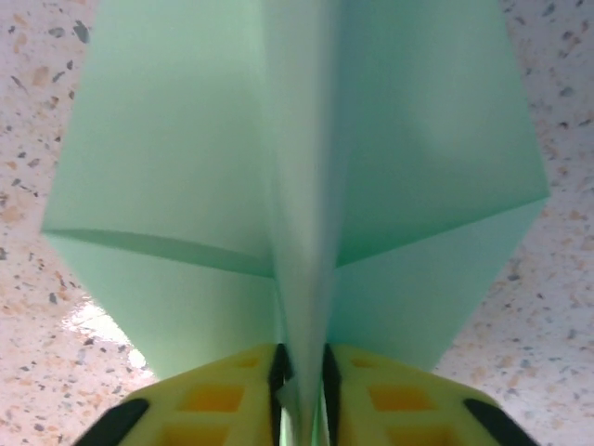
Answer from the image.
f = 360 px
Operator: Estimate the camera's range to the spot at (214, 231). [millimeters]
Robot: 93
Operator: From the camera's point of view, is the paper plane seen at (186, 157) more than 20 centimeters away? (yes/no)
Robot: no
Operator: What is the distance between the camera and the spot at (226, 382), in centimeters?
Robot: 7.0
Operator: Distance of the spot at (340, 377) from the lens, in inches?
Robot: 2.8
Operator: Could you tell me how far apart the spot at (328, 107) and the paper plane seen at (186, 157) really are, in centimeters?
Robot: 3.7
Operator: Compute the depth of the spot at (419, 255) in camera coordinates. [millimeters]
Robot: 92
